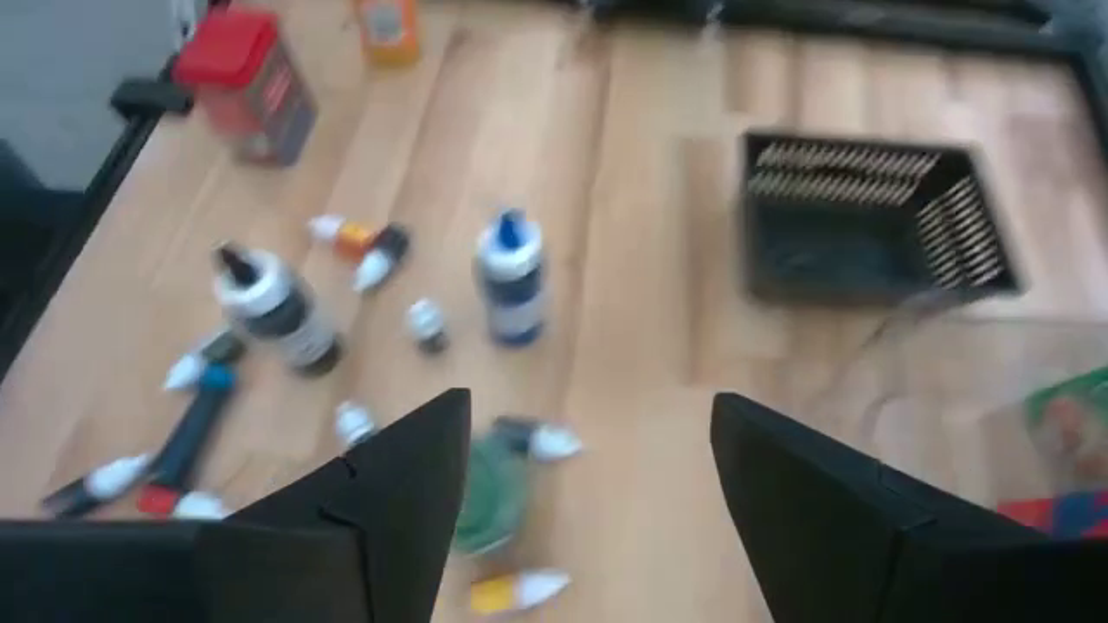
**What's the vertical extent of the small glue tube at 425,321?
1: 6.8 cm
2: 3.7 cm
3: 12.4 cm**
2

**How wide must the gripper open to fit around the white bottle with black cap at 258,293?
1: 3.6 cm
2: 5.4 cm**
1

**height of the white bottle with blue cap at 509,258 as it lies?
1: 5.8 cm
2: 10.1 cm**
2

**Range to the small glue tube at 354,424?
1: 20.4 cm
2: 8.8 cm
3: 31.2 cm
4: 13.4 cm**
3

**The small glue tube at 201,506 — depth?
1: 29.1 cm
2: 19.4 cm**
1

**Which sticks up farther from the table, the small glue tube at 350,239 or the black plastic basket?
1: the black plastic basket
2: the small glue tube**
1

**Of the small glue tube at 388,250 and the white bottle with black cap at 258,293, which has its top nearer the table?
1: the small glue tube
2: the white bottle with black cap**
1

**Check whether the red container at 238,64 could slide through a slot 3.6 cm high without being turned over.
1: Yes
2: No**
2

